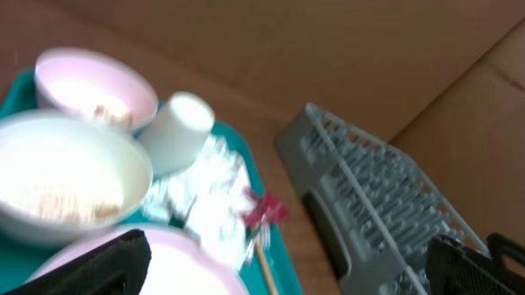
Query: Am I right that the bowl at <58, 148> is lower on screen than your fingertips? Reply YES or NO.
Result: NO
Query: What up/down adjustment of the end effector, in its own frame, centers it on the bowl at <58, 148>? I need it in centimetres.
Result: down: 4.4 cm
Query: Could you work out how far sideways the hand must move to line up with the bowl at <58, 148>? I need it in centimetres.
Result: left: 20.0 cm
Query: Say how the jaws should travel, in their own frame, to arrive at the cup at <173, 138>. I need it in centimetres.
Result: left: 12.7 cm, then down: 6.5 cm, then forward: 21.8 cm
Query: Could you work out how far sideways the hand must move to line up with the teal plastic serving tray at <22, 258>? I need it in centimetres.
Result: left: 19.0 cm
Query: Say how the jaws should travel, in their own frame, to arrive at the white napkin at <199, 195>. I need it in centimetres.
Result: left: 9.6 cm, then down: 11.6 cm, then forward: 18.4 cm
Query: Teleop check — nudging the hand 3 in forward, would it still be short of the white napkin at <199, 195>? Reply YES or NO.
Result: YES
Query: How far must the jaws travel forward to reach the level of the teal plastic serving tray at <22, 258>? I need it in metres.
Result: 0.078 m
